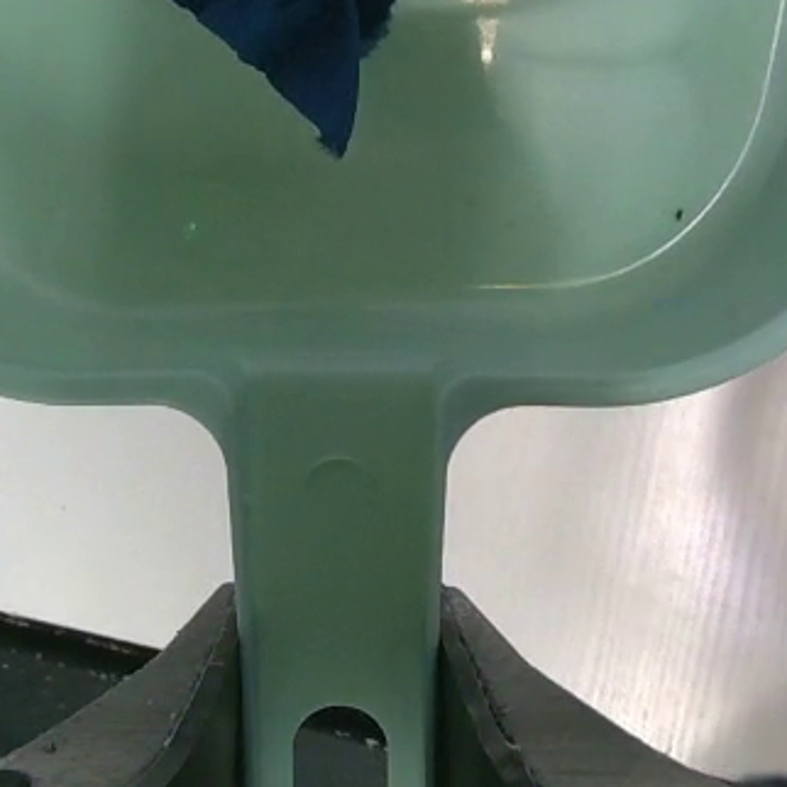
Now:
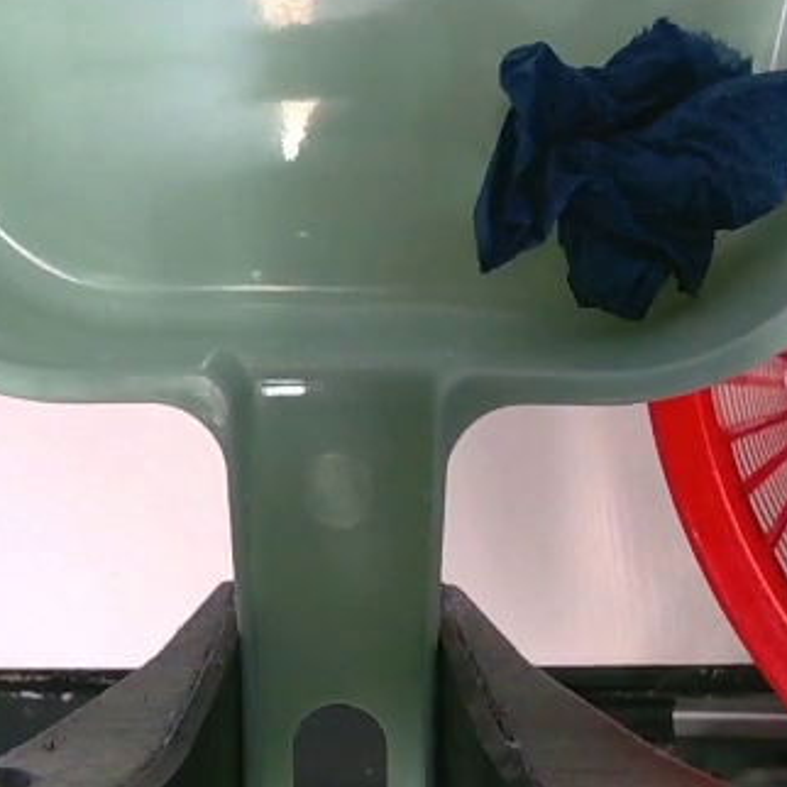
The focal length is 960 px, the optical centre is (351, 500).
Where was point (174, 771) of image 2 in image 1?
on the gripper
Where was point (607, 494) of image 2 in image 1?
[711, 590]
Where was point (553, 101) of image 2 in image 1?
out of view
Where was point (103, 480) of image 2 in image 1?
hidden
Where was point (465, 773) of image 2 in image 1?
on the gripper
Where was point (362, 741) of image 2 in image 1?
moved
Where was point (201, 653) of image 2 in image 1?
on the gripper
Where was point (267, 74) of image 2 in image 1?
out of view
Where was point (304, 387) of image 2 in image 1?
moved
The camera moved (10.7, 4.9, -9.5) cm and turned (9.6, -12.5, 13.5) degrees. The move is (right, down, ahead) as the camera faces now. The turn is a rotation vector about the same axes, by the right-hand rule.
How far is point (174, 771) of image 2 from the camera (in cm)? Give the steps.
In image 1: it moves with the camera, so can't triangulate
Depth by eye ≈ 8.4 cm
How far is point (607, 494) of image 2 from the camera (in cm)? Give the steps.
In image 1: (711, 590)
Lens distortion: small
Without the rotation = (711, 590) rotated by (-9.6, 12.5, -13.5) degrees = (1021, 649)
Parallax in x = 1021 − 607 = 414 px
Pixels from centre = 1021 − 351 = 670 px
Depth = (focal length × move right − pixels from centre × move ahead) / parallax = (960 × 10.7 − 670 × (-9.5)) / 414 = (10272 − (-6365)) / 414 = 16637 / 414 = 40.2 cm
